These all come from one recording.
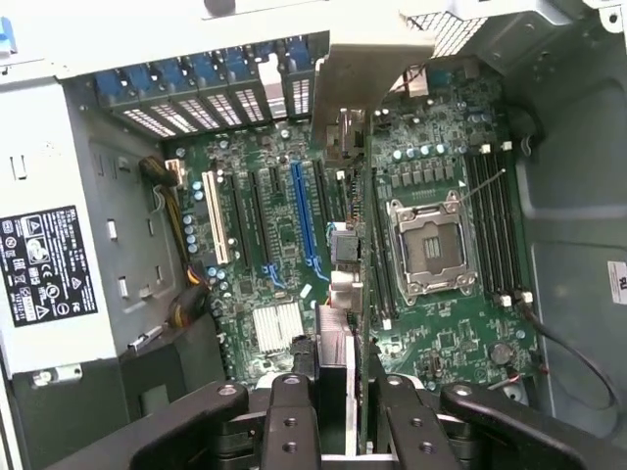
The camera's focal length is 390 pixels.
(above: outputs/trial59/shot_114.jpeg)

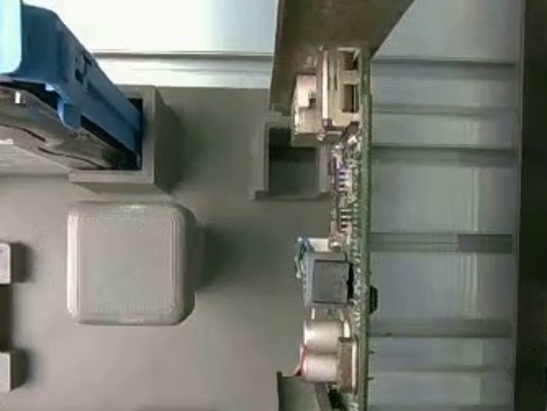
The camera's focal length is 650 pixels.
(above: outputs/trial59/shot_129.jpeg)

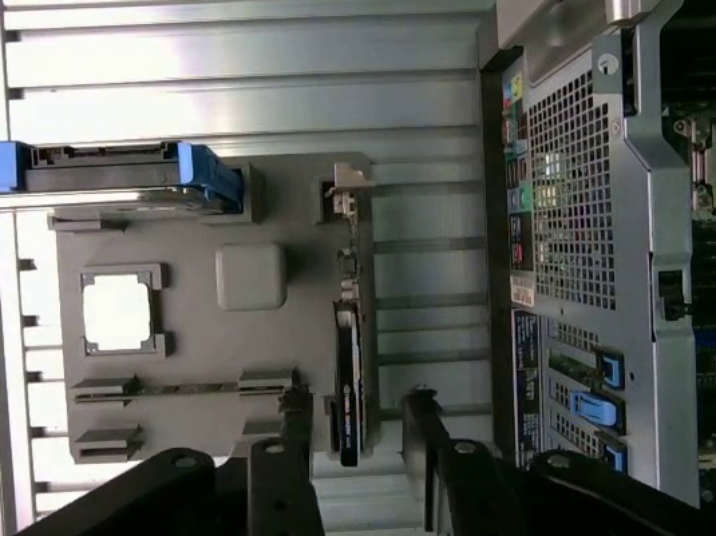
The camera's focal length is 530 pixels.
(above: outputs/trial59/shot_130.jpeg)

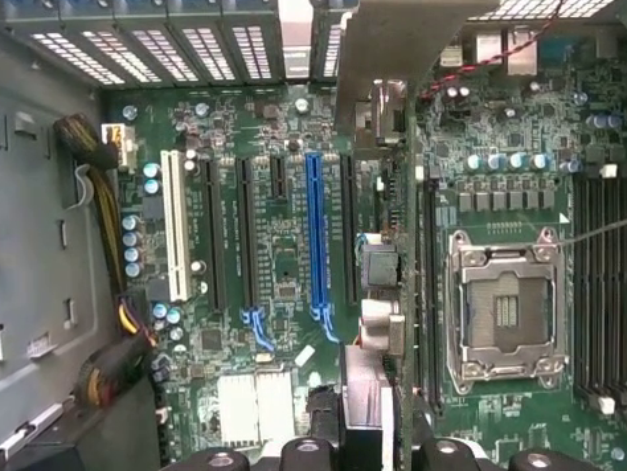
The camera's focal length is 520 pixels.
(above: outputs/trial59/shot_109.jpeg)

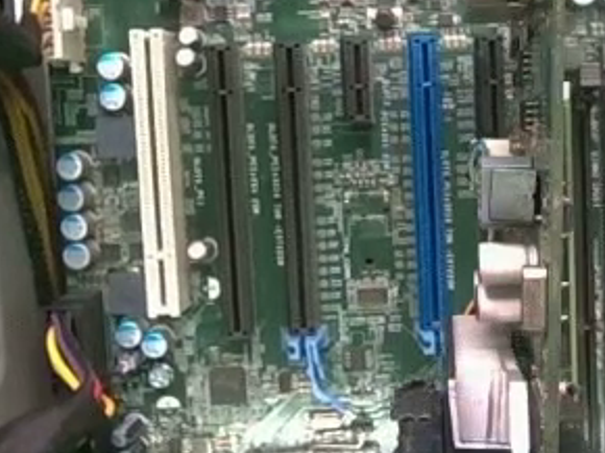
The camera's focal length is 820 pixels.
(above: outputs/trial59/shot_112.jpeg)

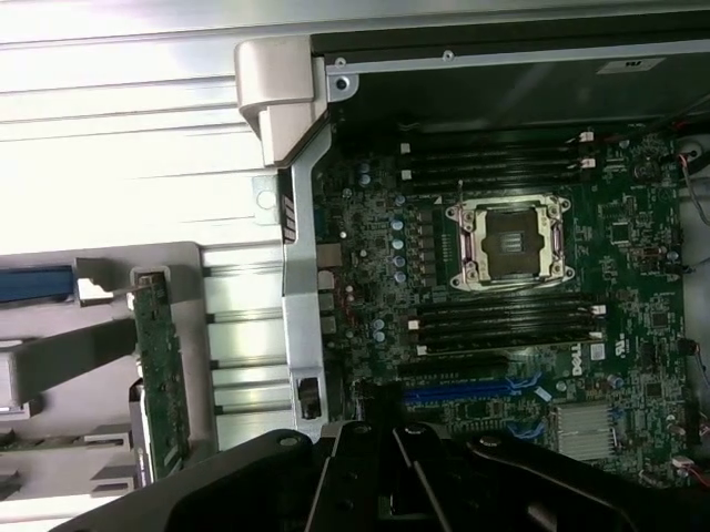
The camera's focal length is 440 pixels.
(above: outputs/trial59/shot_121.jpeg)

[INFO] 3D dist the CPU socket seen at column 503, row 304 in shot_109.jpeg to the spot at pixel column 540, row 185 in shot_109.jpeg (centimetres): 8
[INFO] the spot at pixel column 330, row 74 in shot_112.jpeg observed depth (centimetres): 25
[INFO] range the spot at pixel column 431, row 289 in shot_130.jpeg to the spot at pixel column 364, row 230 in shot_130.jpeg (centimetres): 6
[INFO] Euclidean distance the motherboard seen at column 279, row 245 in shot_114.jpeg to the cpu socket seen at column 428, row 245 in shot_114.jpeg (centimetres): 14
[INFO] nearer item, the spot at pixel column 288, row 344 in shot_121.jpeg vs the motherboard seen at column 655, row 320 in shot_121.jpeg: spot at pixel column 288, row 344 in shot_121.jpeg
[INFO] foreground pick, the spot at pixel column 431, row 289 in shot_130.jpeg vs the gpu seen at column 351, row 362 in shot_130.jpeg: gpu seen at column 351, row 362 in shot_130.jpeg
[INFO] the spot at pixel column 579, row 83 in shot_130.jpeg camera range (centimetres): 25
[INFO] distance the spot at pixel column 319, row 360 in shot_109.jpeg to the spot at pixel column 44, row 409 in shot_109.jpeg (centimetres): 15
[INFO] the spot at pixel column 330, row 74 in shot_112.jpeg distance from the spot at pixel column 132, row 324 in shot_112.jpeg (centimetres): 10
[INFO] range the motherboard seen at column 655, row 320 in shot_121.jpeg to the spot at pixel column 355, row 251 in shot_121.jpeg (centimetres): 25
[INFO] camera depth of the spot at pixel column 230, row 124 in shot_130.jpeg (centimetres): 36
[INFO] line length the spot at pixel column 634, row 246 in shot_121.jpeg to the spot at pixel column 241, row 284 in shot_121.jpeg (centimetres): 32
